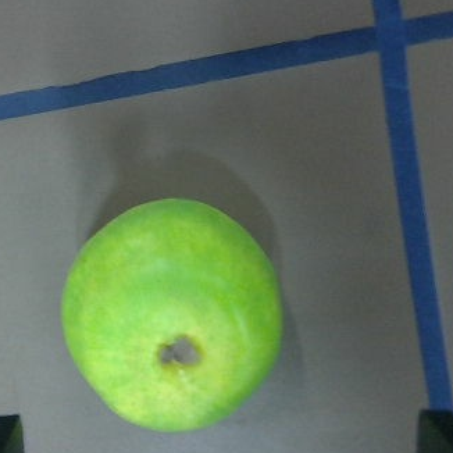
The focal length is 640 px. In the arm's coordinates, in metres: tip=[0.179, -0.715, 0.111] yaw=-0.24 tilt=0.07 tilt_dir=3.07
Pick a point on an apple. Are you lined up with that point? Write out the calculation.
Apple: at (173, 314)
Spot straight below the gripper: (216, 356)
Offset right in the picture ≈ -0.013 m
Offset up in the picture ≈ 0.014 m
Picture right, in the arm's axes = (cos(yaw), sin(yaw)) = (cos(-0.24), sin(-0.24)) = (0.971, -0.238)
Picture up, in the arm's axes = (-sin(yaw), cos(yaw)) = (0.238, 0.971)
Move = offset right · picture right + offset up · picture up = -0.013 · (0.971, -0.238) + 0.014 · (0.238, 0.971) = (-0.009, 0.017) m
New position = tip + move = (0.179, -0.715) + (-0.009, 0.017) = (0.170, -0.698) m
Length of the move = √((-0.009)² + 0.017²) = 0.019 m
Lined up (within 0.02 m)? 0.019 < 0.02, so yes
